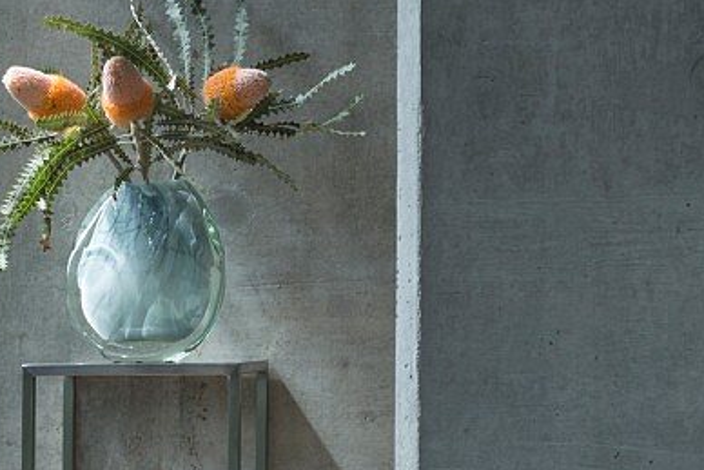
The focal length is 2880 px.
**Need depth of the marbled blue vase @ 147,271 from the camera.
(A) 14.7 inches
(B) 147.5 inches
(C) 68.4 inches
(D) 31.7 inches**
(B)

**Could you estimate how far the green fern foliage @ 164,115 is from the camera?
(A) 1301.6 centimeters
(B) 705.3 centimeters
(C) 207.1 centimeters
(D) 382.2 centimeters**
(D)

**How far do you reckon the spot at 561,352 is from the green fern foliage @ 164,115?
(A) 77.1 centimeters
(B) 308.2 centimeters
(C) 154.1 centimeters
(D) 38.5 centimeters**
(C)

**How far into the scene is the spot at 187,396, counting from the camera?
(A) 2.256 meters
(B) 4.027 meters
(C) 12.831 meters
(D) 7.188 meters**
(B)

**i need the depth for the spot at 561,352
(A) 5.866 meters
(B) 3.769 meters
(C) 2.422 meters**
(C)

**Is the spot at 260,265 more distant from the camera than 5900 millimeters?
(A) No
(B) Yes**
(A)

